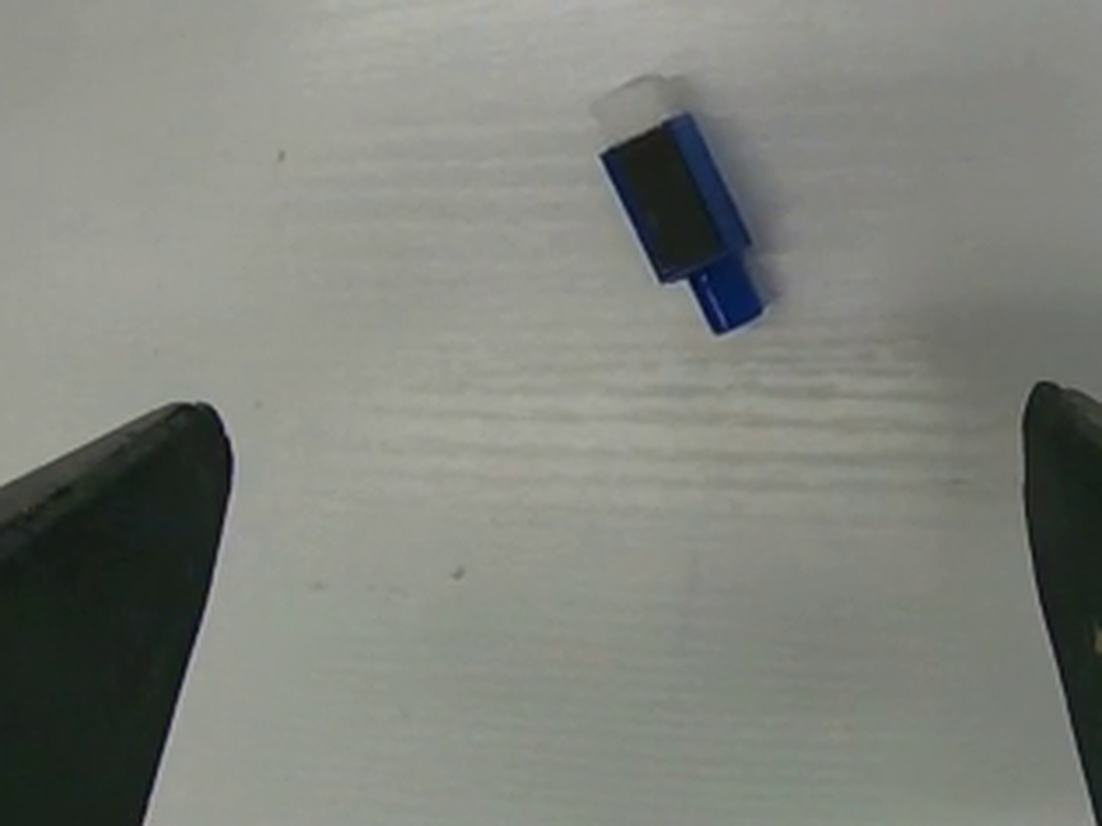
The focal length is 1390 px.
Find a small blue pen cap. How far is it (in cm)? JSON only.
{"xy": [673, 190], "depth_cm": 20.6}
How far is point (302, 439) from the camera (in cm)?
25.1
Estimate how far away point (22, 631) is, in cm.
10.2
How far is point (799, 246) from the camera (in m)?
0.213
